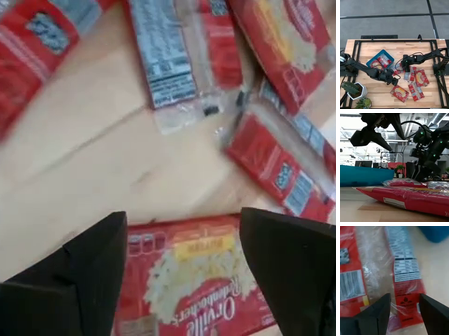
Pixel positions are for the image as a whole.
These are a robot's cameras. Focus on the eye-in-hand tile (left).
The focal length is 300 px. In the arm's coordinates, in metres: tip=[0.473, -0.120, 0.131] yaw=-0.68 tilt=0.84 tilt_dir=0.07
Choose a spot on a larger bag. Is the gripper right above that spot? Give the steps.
Larger bag: pixel (179, 274)
Spot straight below the gripper: (58, 225)
Gap right in the picture: about 0.091 m
Gap up in the picture: about -0.037 m
Picture right, in the arm's axes = (cos(yaw), sin(yaw)) = (cos(-0.68), sin(-0.68)) = (0.778, -0.629)
Picture up, in the arm's axes = (-sin(yaw), cos(yaw)) = (0.629, 0.778)
Move = gap right * picture right + gap up * picture up = 0.091 * (0.778, -0.629) + (-0.037) * (0.629, 0.778) = (0.048, -0.086) m
Goal = tip + move = (0.473, -0.120) + (0.048, -0.086) = (0.521, -0.206) m
Length of the move = sqrt(0.048^2 + (-0.086)^2) = 0.098 m
Lined up (within 0.02 m)? 0.098 >= 0.02, so no
